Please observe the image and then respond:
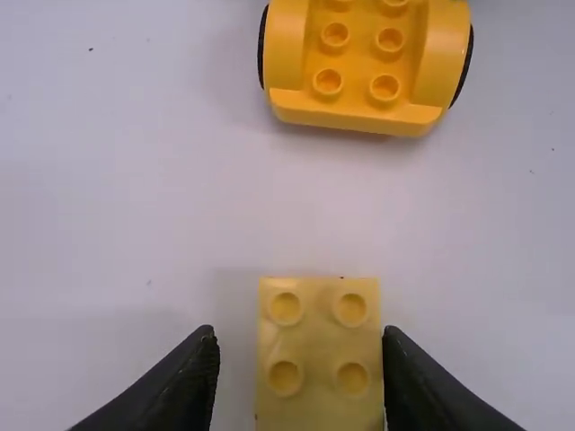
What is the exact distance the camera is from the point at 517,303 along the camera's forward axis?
0.107 m

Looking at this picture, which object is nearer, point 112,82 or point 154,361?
point 154,361

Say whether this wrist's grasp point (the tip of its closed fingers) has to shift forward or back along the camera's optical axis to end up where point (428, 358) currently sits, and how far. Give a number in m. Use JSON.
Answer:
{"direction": "back", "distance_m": 0.022}

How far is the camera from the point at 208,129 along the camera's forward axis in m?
0.126

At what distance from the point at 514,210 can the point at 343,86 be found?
0.068 metres

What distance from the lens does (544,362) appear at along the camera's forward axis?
103 mm

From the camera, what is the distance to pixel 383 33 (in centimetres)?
10.6

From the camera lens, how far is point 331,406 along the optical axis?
0.283 ft

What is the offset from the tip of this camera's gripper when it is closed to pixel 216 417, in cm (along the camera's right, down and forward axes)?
(-2.4, 2.5, 1.0)

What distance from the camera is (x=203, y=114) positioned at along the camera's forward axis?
0.419 feet

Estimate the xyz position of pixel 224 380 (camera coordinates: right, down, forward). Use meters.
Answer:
(-0.022, 0.050, 0.107)

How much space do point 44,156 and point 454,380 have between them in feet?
0.483

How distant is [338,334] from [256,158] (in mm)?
65

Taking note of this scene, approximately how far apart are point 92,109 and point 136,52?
0.093 feet

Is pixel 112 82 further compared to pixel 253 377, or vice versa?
pixel 112 82

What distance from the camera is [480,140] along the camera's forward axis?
11.9cm

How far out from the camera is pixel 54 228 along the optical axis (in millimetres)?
121

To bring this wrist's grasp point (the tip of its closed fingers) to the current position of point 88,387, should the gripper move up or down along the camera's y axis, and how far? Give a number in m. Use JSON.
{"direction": "down", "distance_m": 0.019}

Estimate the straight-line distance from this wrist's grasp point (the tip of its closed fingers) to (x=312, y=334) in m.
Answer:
0.008

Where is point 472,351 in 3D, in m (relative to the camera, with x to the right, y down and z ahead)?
(0.053, 0.040, 0.105)

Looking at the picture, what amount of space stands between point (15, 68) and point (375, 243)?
153 mm

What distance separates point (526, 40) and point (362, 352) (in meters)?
0.126

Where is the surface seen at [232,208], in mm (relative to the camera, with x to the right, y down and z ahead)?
(-21, -3, 119)

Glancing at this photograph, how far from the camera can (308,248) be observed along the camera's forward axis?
115mm
